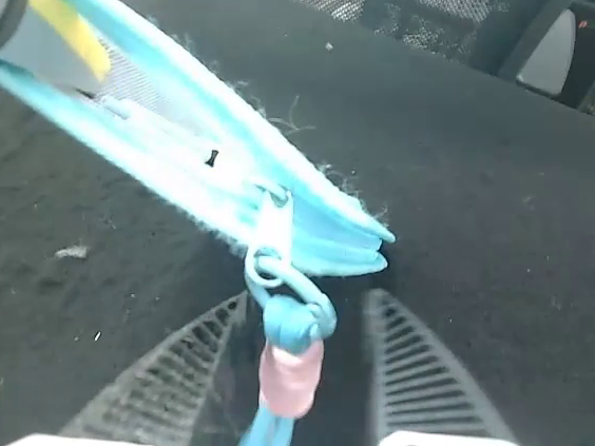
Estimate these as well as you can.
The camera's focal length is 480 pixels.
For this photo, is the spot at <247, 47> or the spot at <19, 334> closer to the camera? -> the spot at <19, 334>
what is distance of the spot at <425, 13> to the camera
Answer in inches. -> 19 inches
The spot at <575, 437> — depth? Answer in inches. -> 9 inches
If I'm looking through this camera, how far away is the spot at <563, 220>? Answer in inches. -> 13 inches
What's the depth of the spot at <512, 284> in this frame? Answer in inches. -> 11 inches
